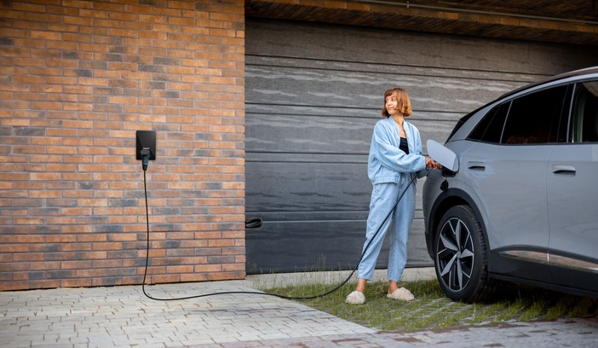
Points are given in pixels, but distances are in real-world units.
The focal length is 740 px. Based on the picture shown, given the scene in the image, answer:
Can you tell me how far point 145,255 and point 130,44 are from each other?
207 cm

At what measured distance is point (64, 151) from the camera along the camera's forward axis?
704cm

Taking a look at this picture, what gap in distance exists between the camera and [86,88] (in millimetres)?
7131

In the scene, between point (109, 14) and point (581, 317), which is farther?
point (109, 14)

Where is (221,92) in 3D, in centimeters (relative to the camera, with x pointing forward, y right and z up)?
(755, -78, 83)

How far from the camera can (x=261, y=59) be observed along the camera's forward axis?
8.34 meters

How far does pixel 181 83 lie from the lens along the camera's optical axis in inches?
292

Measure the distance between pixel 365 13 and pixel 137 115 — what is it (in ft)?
9.21

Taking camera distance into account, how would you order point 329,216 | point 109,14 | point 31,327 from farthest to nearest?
point 329,216 > point 109,14 > point 31,327

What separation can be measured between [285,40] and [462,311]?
405 cm

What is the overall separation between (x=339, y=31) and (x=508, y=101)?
10.6 feet

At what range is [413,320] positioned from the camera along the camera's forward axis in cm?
528

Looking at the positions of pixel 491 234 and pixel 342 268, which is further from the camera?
pixel 342 268

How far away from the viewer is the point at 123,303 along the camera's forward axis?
6.13 meters

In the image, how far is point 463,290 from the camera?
5931 mm

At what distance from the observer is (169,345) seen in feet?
14.5

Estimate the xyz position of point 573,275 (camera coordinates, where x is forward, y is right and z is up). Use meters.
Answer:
(4.67, 1.73, -0.64)

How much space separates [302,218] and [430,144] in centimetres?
267

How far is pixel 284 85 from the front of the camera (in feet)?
27.7

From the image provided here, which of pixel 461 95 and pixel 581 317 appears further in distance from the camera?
pixel 461 95

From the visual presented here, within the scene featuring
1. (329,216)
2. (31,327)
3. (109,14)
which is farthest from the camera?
(329,216)

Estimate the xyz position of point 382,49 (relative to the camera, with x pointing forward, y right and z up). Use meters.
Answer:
(8.88, 1.00, 1.48)

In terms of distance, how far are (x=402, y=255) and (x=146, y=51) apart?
3.21 metres
